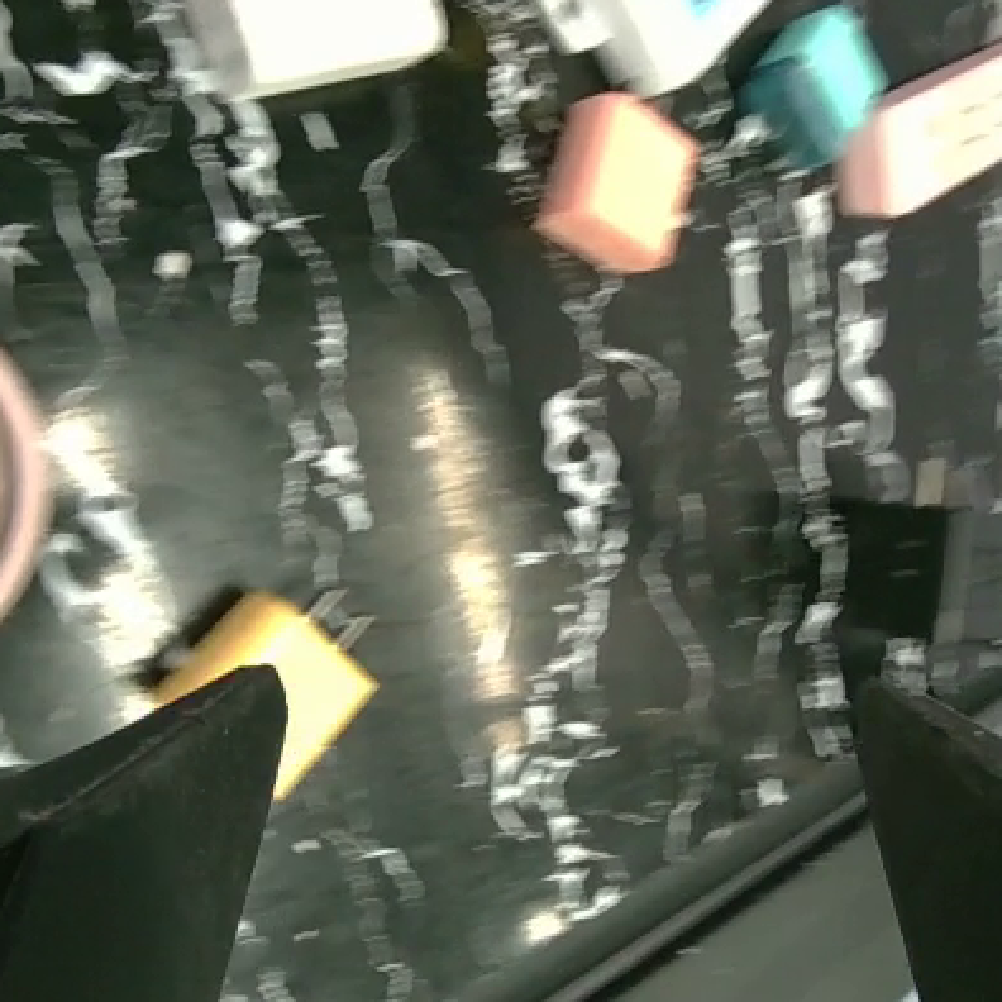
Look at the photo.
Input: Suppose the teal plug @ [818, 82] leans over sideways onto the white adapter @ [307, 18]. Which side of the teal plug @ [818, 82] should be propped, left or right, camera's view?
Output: left
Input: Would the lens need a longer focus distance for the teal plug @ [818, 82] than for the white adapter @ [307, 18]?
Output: yes
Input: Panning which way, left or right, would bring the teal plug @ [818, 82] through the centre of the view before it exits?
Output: right
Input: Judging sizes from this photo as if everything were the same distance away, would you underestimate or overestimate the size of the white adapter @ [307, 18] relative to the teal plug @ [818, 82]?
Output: overestimate
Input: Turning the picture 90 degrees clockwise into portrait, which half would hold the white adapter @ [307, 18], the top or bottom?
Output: top
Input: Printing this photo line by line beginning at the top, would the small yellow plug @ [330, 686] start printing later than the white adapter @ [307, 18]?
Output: yes
